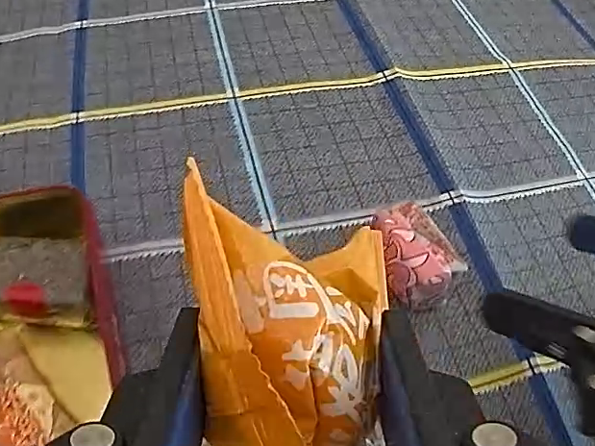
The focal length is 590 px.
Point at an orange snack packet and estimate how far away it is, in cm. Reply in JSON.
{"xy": [290, 322], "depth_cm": 11.1}
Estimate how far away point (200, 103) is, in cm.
38.2
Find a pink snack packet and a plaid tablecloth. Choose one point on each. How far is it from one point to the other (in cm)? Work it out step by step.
Pink snack packet: pixel (420, 255), depth ≈ 27.7 cm
Plaid tablecloth: pixel (204, 43), depth ≈ 42.5 cm
Gap across the image ≈ 18.6 cm
Depth gap = 42.5 - 27.7 = 14.8 cm
Total distance = sqrt(gap across the image^2 + depth gap^2) = sqrt(18.6^2 + 14.8^2) = 23.8 cm
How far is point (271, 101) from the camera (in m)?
0.386
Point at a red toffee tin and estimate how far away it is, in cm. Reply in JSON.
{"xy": [98, 284], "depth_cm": 23.7}
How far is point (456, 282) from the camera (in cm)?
30.1
